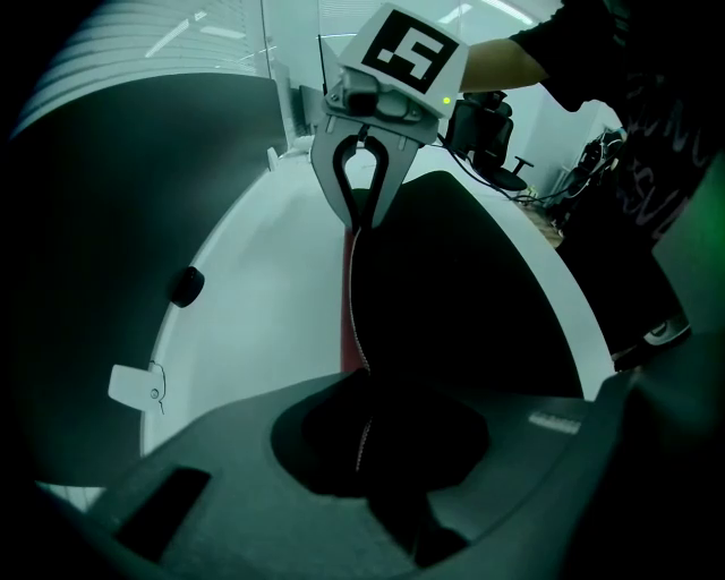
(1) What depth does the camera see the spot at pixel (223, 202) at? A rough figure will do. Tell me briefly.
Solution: The spot at pixel (223, 202) has a depth from the camera of 22 centimeters.
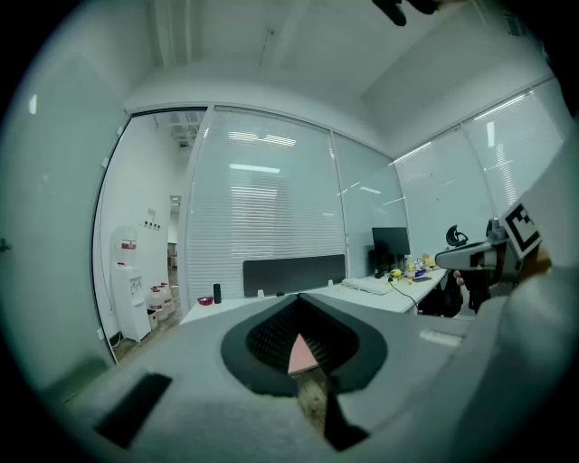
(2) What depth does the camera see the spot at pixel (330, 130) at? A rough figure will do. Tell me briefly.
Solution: The spot at pixel (330, 130) has a depth from the camera of 133 centimeters.
